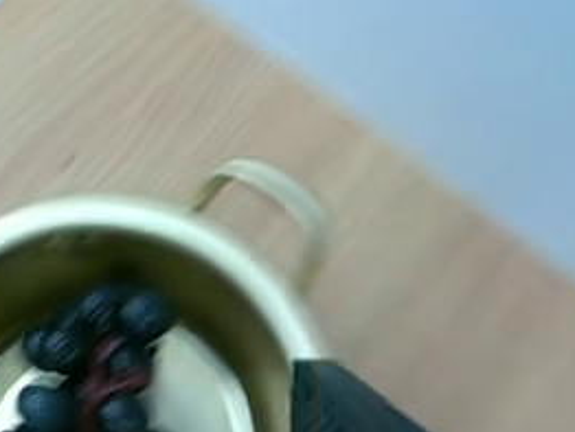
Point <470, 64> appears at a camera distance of 0.36 metres.
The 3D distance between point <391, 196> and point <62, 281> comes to 0.17 metres.
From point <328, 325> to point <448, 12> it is 0.15 metres.
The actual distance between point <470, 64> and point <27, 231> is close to 0.19 metres.
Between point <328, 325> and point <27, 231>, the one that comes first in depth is point <27, 231>.
